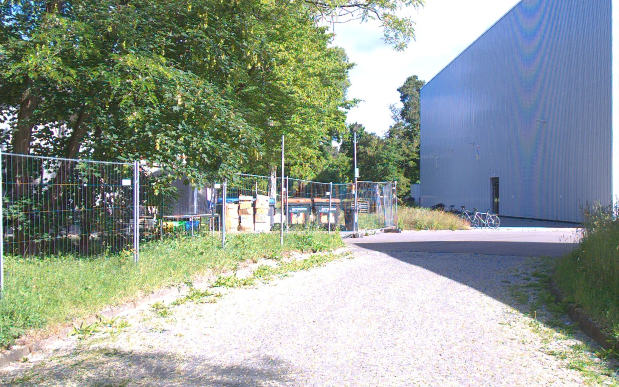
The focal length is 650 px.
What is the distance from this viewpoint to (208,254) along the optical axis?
12.9 m

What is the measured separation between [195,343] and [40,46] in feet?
26.9

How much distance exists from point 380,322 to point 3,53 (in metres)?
9.04

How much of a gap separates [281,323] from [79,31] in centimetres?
714

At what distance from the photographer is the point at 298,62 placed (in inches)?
1028

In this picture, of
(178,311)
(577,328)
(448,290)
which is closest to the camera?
(577,328)

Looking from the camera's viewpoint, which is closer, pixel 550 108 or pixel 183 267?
pixel 183 267

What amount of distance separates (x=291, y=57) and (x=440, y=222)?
461 inches

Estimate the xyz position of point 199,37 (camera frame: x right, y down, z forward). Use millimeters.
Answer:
(-2168, -2939, 12910)

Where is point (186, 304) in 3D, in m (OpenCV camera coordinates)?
(-1.78, 1.52, 9.40)

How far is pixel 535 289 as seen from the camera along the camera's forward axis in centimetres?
1112

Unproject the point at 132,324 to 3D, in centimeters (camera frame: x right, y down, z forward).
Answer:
(-211, 150, 780)

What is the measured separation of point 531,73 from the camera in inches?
1672

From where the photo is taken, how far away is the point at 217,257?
1307cm

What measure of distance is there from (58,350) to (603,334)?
5.95 meters

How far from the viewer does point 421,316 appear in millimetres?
8056

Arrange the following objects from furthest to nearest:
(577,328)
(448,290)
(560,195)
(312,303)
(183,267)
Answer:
(560,195) > (183,267) > (448,290) > (312,303) > (577,328)

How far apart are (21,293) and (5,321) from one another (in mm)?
895

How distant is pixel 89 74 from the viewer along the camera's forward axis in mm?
12684

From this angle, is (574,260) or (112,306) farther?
(574,260)

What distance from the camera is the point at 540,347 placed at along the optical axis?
6622 mm

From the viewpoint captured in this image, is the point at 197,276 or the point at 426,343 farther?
the point at 197,276

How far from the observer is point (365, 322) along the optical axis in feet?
25.6
